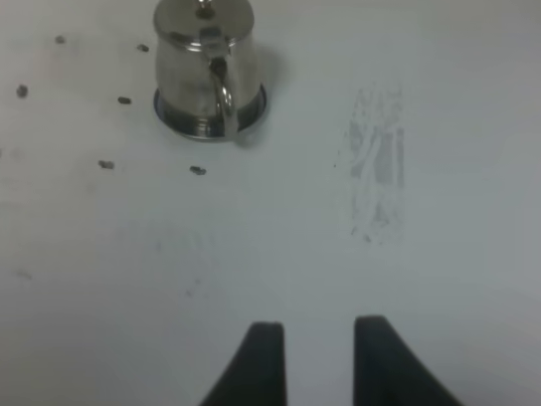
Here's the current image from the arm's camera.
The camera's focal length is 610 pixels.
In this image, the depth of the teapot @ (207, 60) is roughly 42.6 centimetres.
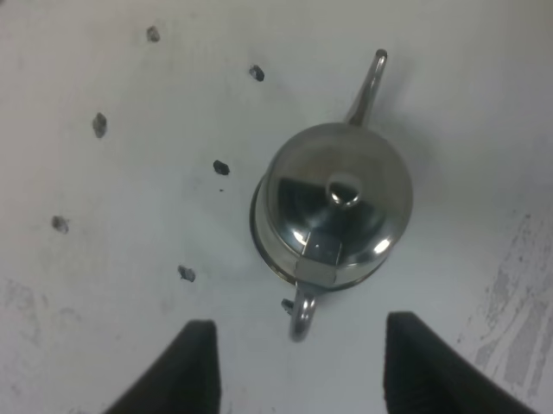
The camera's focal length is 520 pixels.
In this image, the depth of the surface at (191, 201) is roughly 34.7 centimetres.
